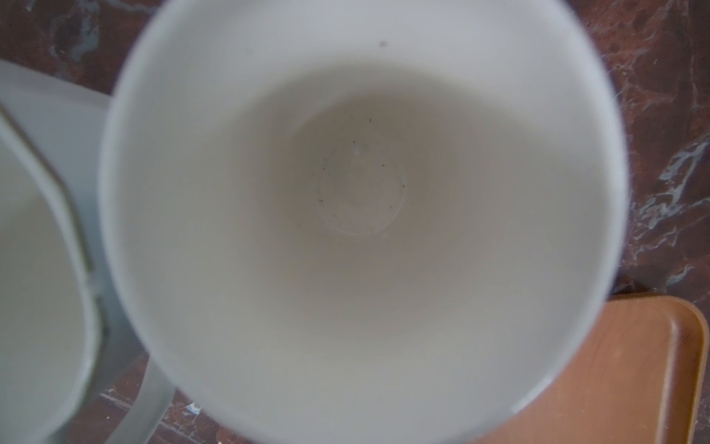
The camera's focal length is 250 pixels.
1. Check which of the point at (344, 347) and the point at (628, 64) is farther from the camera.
The point at (628, 64)
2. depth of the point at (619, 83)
About 14.2 cm
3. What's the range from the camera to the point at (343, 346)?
About 6.4 cm
